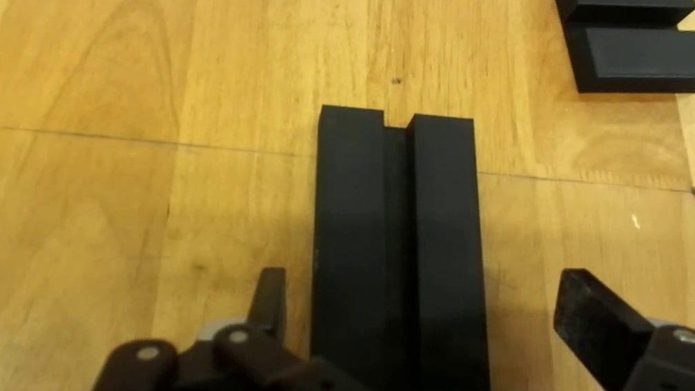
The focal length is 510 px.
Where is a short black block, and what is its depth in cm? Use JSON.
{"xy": [627, 61], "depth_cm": 22.9}
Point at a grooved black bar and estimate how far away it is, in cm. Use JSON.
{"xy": [440, 135], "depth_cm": 20.0}
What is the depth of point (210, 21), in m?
0.223
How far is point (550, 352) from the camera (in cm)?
19.9
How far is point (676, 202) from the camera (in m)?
0.228
